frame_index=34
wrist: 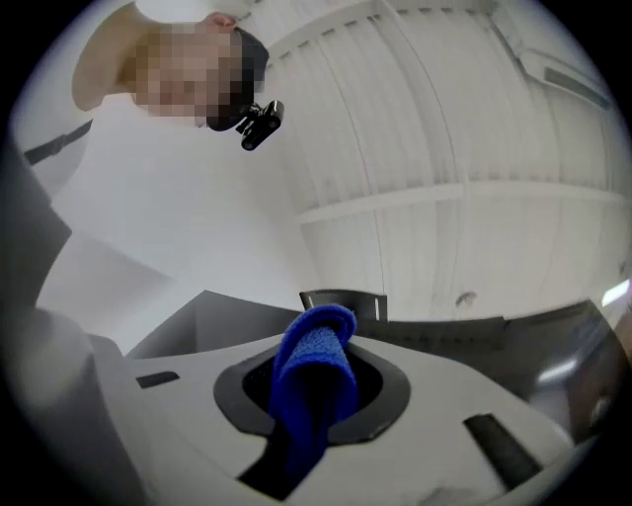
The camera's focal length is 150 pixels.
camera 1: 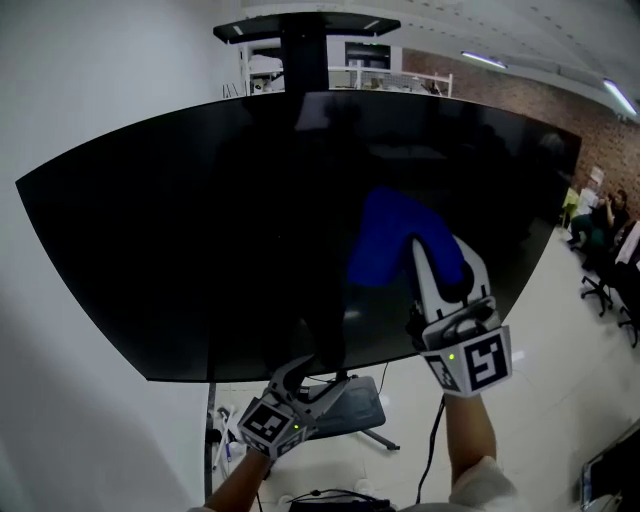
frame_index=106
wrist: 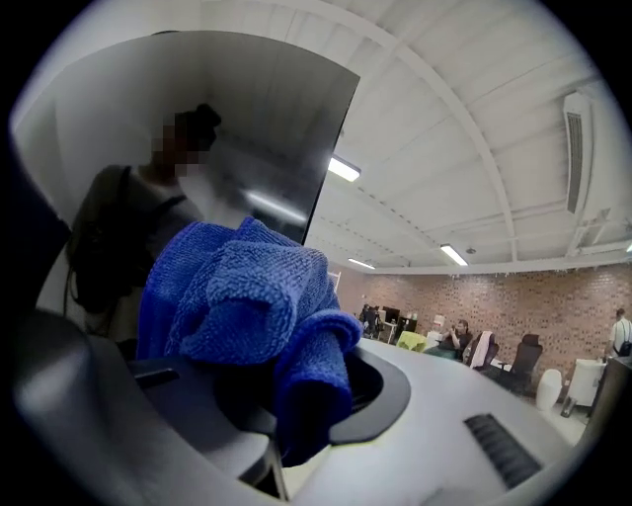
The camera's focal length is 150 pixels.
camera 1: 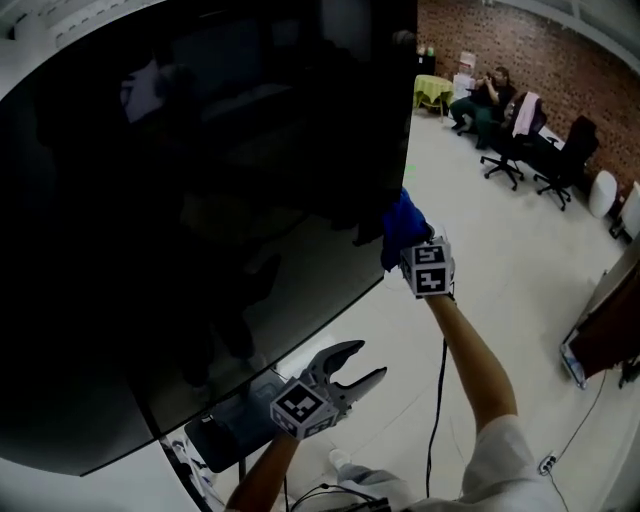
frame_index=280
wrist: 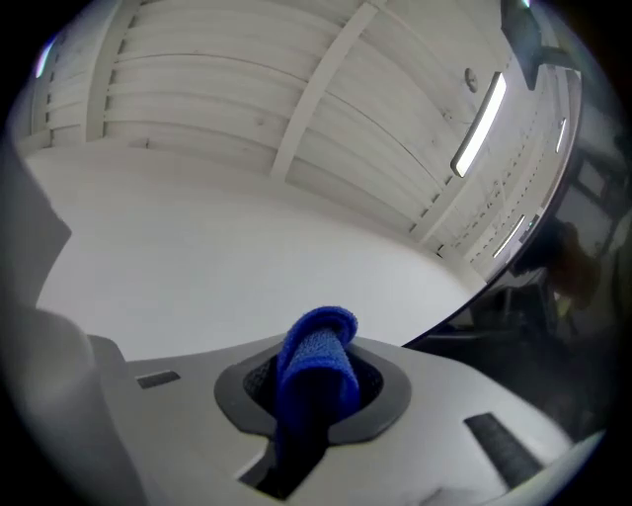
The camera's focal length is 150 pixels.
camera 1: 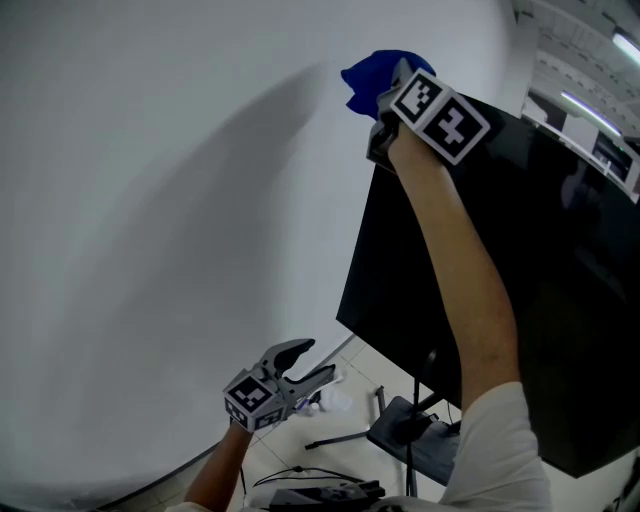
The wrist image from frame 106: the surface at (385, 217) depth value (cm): 266.8
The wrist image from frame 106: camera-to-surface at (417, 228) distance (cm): 278.4
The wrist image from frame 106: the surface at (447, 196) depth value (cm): 164.3
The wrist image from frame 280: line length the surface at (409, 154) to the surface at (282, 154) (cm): 105.9
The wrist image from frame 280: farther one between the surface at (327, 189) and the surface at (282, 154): surface at (327, 189)
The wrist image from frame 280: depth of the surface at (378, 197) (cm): 125.6
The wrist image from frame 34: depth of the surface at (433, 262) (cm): 118.6
